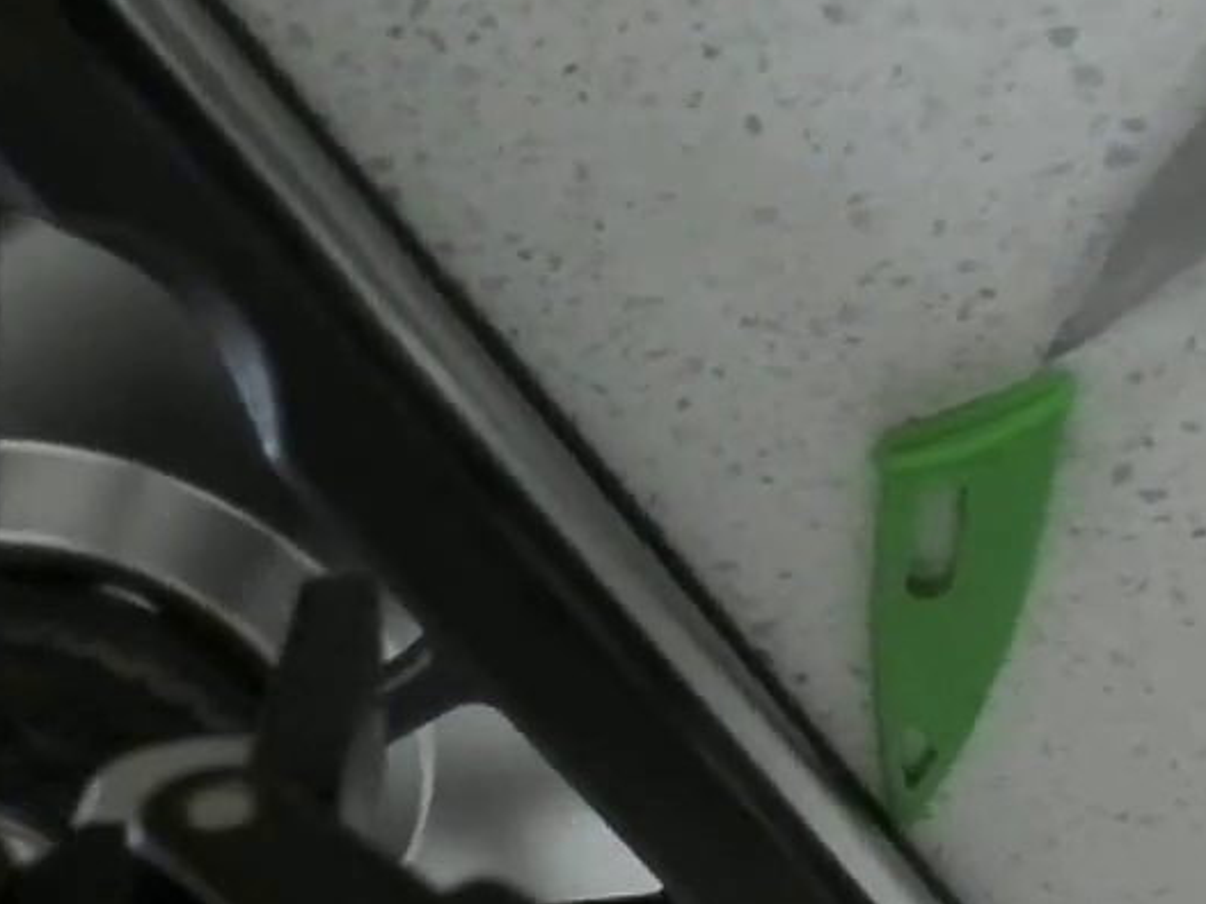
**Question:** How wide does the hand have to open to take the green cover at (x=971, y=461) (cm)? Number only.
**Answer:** 2.7

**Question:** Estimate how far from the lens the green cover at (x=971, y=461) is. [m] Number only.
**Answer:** 0.269

